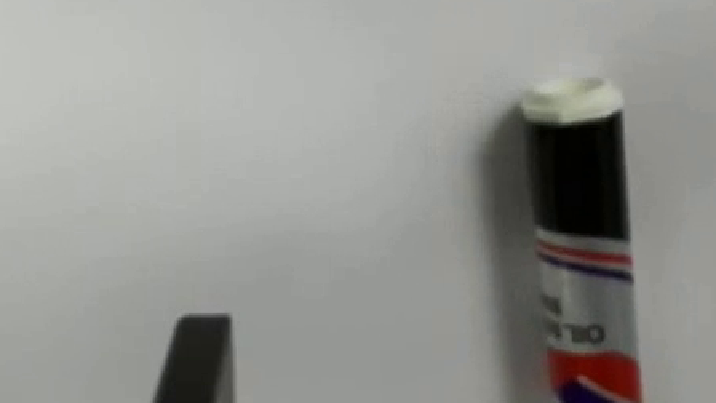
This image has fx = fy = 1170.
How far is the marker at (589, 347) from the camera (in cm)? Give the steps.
Real span ≈ 1.5 cm
Endpoints: (547, 351), (637, 344)
Apparent span = √((637 − 547)² + (351 − 344)²) = 90 px
Distance = focal length × real span ÷ apparent span = 1170 × 1.5 ÷ 90 = 19.5 cm
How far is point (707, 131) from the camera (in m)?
0.199
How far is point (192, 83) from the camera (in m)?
0.204
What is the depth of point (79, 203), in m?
0.212
